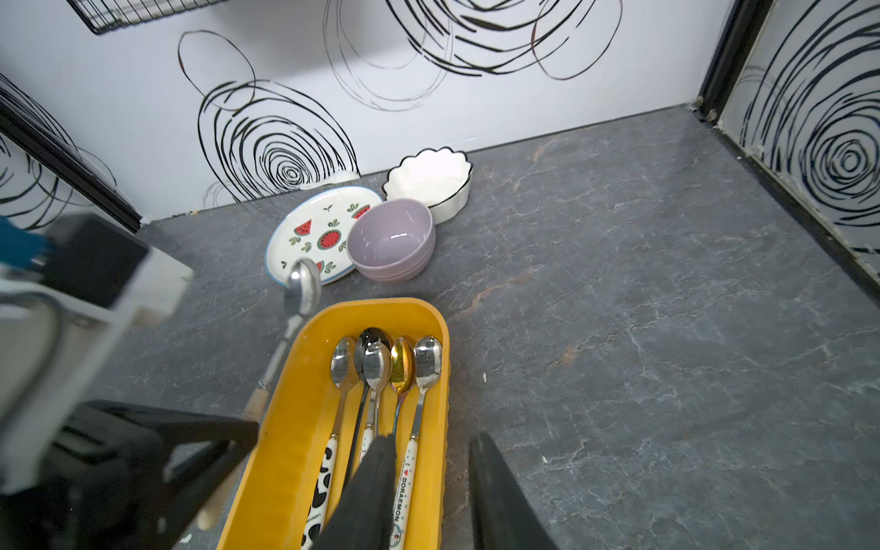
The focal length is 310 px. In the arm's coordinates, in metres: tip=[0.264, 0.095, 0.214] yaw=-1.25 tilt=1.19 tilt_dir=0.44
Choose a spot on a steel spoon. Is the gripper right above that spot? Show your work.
Steel spoon: pixel (429, 350)
Spot straight below the gripper: (505, 518)
Offset right in the picture ≈ -0.057 m
Offset up in the picture ≈ 0.131 m
Picture right, in the arm's axes = (cos(yaw), sin(yaw)) = (cos(-1.25), sin(-1.25)) = (0.315, -0.949)
Picture up, in the arm's axes = (-sin(yaw), cos(yaw)) = (0.949, 0.315)
Move = offset right × picture right + offset up × picture up = -0.057 × (0.315, -0.949) + 0.131 × (0.949, 0.315) = (0.106, 0.095) m
New position = tip + move = (0.264, 0.095) + (0.106, 0.095) = (0.370, 0.190) m
Length of the move = √(0.106² + 0.095²) = 0.142 m
Lined up (within 0.02 m)? 0.142 ≥ 0.02, so no
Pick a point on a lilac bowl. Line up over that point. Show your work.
Lilac bowl: pixel (392, 237)
Spot straight below the gripper: (505, 518)
Offset right in the picture ≈ -0.108 m
Offset up in the picture ≈ 0.292 m
Picture right, in the arm's axes = (cos(yaw), sin(yaw)) = (cos(-1.25), sin(-1.25)) = (0.315, -0.949)
Picture up, in the arm's axes = (-sin(yaw), cos(yaw)) = (0.949, 0.315)
Move = offset right × picture right + offset up × picture up = -0.108 × (0.315, -0.949) + 0.292 × (0.949, 0.315) = (0.243, 0.194) m
New position = tip + move = (0.264, 0.095) + (0.243, 0.194) = (0.507, 0.289) m
Length of the move = √(0.243² + 0.194²) = 0.311 m
Lined up to begin with (within 0.02 m)? 0.311 ≥ 0.02, so no
